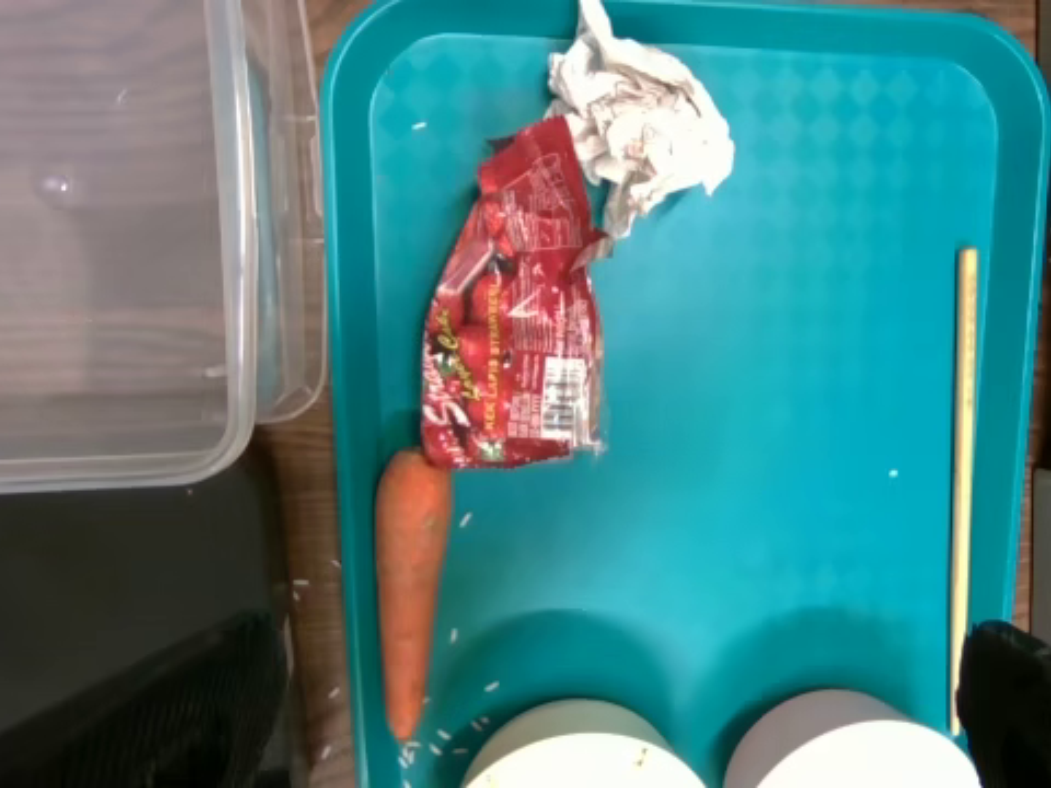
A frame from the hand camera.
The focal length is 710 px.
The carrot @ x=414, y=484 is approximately 2.2 centimeters in width.
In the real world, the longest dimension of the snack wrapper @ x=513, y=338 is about 12.5 centimeters.
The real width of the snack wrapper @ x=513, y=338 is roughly 6.1 centimeters.
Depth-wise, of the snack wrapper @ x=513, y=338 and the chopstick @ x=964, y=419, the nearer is the snack wrapper.
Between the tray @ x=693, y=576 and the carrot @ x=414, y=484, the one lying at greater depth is the tray.
